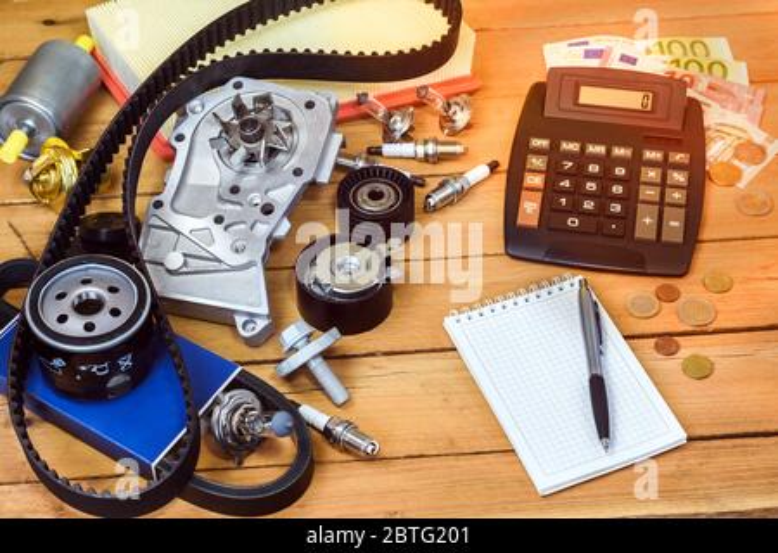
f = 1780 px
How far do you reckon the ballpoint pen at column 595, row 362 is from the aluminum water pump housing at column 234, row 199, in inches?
10.5
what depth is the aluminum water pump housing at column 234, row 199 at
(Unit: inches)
47.2
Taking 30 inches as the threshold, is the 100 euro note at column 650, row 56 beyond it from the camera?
Yes.
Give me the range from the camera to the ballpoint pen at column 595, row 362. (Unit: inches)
44.6
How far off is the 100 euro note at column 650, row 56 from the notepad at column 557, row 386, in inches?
12.7
